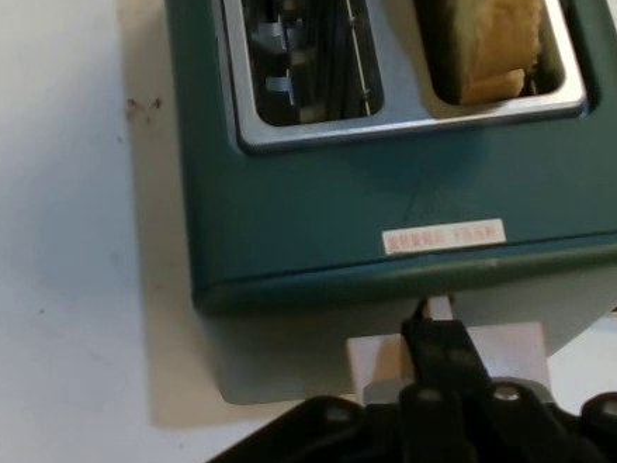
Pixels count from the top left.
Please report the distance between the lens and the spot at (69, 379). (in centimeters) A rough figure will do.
roughly 37 centimeters

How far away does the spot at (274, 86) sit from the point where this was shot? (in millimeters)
roughly 326 millimeters

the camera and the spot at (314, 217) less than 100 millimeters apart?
no

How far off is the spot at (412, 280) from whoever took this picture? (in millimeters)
roughly 212 millimeters

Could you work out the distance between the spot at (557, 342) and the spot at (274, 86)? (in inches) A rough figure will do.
roughly 5 inches

